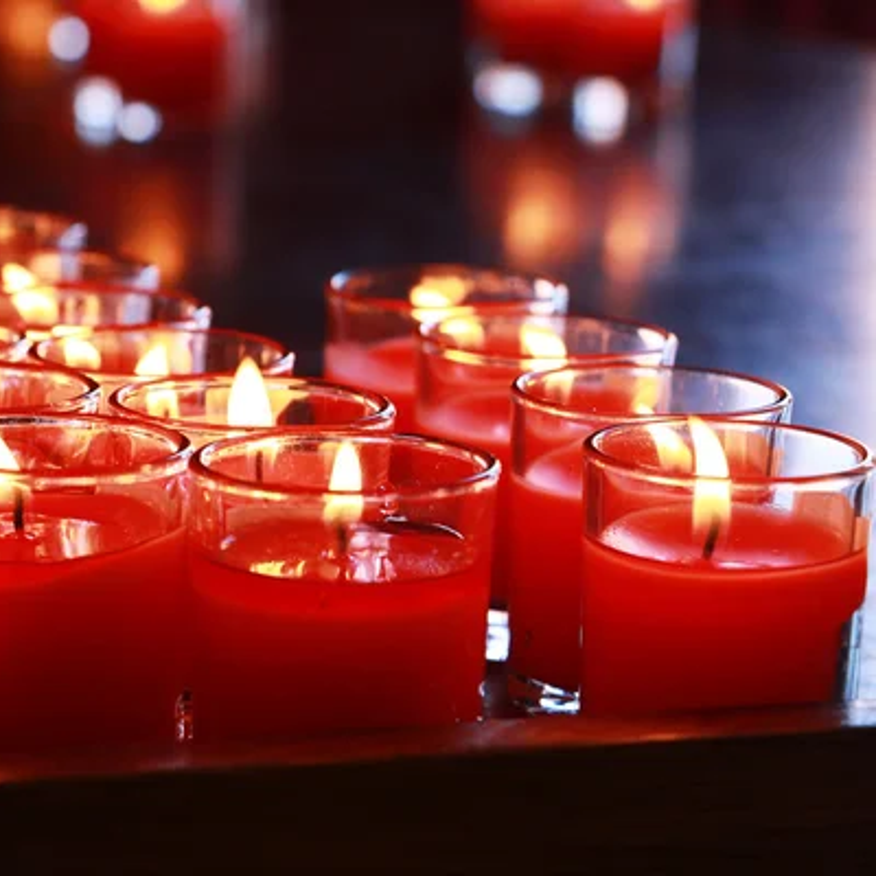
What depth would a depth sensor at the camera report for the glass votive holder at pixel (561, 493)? 66.8 cm
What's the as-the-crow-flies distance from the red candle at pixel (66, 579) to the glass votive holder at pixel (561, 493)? 11.4 cm
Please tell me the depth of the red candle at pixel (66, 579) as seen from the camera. 61.0 cm
